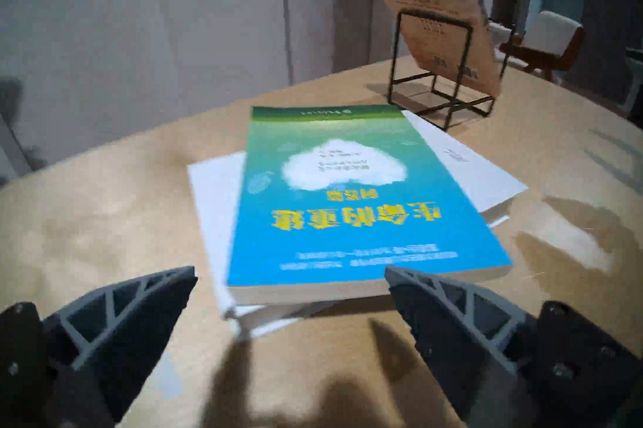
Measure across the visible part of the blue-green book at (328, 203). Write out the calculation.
Physical size ≈ 16.8 cm
Edges: (239, 205), (470, 202)
Apparent size = √((470 - 239)² + (205 - 202)²) = 231 px
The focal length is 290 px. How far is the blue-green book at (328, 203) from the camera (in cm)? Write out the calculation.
Depth = focal length · physical size / apparent size = 290 · 16.8 / 231 = 21.1 cm
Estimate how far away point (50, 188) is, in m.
0.336
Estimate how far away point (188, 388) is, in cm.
16.6
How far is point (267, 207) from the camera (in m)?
0.205
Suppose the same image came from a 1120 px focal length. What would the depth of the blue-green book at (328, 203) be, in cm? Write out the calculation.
Depth = focal length · physical size / apparent size = 1120 · 16.8 / 231 = 81.5 cm
